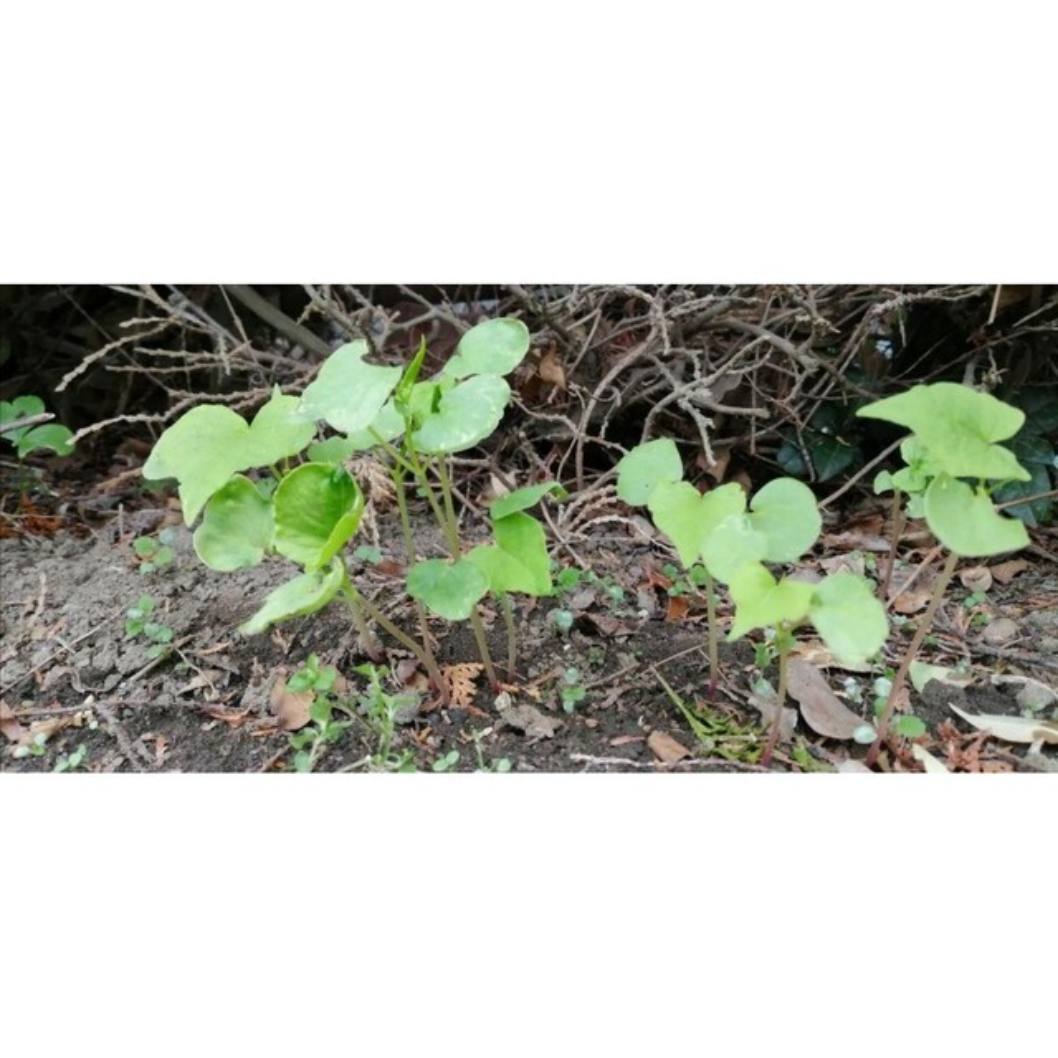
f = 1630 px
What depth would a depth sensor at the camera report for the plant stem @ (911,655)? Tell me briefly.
22.0 inches or so.
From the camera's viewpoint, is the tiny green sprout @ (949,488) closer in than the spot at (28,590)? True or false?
True.
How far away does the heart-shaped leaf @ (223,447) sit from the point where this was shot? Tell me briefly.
The camera is 22.1 inches from the heart-shaped leaf @ (223,447).
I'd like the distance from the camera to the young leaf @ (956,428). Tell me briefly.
20.0 inches, roughly.
